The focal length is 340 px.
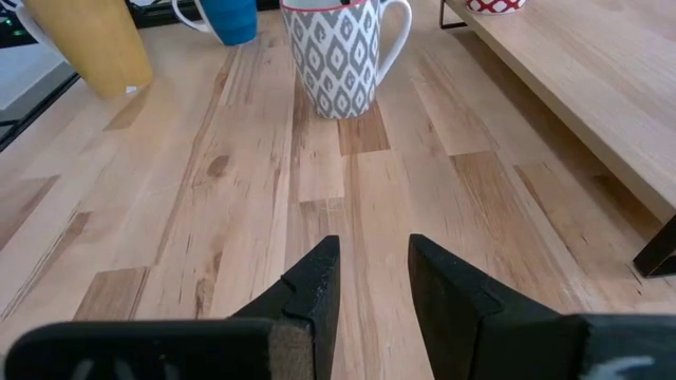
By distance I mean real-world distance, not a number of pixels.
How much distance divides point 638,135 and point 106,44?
508 mm

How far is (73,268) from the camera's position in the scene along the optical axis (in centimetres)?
23.8

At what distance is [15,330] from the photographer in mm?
208

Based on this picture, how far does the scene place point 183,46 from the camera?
534 mm

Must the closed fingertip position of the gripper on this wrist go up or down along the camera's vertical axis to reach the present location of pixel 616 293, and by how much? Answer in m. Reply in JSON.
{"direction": "down", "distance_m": 0.037}

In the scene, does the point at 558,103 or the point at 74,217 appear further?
the point at 74,217

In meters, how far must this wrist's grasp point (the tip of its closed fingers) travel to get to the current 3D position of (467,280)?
0.04

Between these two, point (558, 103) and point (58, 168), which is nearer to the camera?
point (558, 103)

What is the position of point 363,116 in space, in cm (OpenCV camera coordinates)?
(1.9, -7.4, 33.7)

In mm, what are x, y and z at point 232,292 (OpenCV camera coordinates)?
(-69, 63, 211)

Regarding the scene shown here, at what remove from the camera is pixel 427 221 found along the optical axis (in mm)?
235

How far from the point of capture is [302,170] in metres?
0.29

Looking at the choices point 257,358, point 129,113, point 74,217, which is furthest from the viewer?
point 129,113

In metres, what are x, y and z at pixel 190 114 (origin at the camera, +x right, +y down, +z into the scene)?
(-0.170, -0.085, 0.377)

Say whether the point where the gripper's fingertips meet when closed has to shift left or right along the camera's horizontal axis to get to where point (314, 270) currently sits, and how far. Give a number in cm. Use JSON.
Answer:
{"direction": "left", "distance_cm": 1.7}

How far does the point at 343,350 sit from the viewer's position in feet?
0.59

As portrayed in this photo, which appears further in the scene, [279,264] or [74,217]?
[74,217]

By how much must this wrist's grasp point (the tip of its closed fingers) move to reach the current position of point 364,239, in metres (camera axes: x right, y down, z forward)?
(0.003, 0.013, 0.121)

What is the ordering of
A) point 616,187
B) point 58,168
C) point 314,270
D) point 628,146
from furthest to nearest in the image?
point 58,168, point 616,187, point 628,146, point 314,270

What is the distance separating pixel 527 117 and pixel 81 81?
562 mm

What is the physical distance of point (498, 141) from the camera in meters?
0.29

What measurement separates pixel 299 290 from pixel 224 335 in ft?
0.11

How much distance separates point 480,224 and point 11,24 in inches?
34.14

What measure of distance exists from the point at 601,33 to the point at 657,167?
0.19 meters

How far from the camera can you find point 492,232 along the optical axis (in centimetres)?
22.3

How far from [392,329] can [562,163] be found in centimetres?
18.7

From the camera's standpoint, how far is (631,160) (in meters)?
0.20
